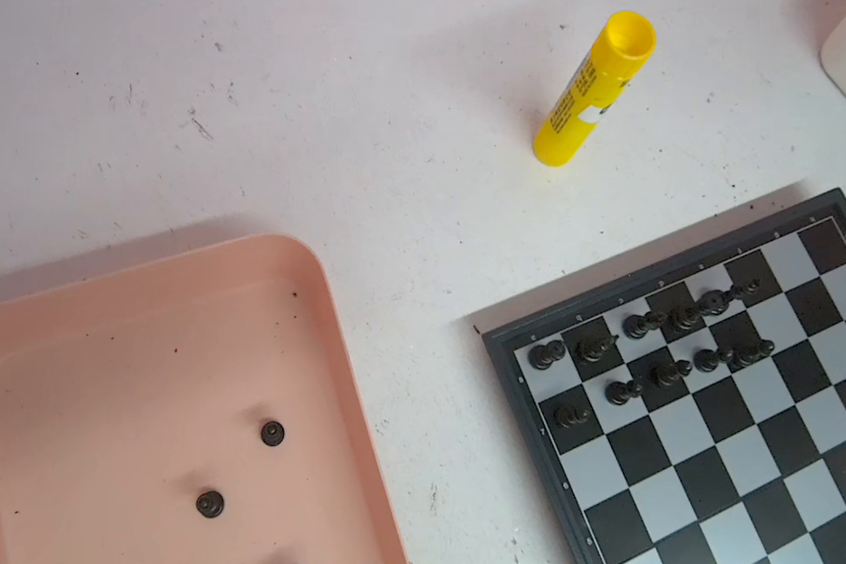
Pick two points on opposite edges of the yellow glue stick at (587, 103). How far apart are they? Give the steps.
Physical span ≈ 9.1 cm
Edge pixels: (549, 164), (642, 17)
Span in the image = sqrt((642 - 549)^2 + (164 - 17)^2) = 174 px
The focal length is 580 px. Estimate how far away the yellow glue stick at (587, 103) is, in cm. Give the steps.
Distance from the camera = focal length * physical span / span in the image = 580 * 9.1 / 174 = 30.3 cm
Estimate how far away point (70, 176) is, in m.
0.325
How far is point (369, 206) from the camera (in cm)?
34.2
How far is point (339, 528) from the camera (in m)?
0.295
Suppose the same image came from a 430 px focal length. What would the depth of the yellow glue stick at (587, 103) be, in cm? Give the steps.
Distance from the camera = focal length * physical span / span in the image = 430 * 9.1 / 174 = 22.5 cm
